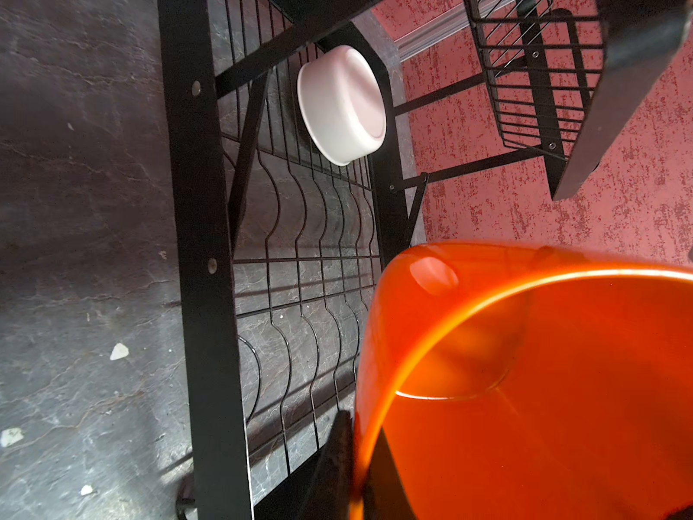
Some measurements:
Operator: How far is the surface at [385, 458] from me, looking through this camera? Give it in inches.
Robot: It's 2.8 inches away.
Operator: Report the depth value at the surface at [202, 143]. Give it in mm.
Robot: 167 millimeters from the camera.
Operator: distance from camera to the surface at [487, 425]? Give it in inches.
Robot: Roughly 5.5 inches from the viewpoint.
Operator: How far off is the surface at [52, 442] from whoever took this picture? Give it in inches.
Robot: The depth is 5.8 inches.
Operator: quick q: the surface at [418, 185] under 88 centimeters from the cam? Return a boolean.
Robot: True
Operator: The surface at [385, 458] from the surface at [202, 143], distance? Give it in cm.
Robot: I get 16.9 centimeters.
